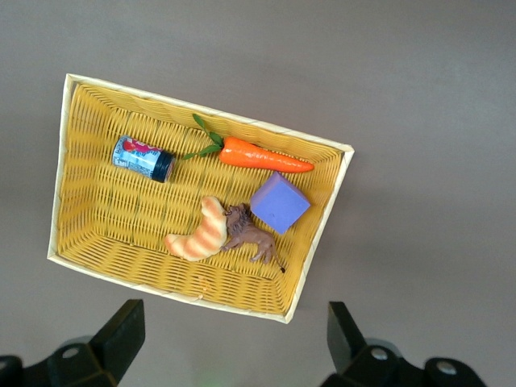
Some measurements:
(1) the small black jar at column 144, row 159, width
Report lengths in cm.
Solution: 4.2 centimeters wide.
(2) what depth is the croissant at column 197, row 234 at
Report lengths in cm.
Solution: I'd estimate 49.3 centimeters.
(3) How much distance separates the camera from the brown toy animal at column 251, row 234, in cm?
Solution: Looks like 49.2 centimeters.
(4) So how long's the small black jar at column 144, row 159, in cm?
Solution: close to 8.2 centimeters
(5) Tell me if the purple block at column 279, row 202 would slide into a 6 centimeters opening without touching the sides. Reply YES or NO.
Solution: NO.
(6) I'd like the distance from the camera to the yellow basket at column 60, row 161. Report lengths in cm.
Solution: I'd say 42.6 centimeters.
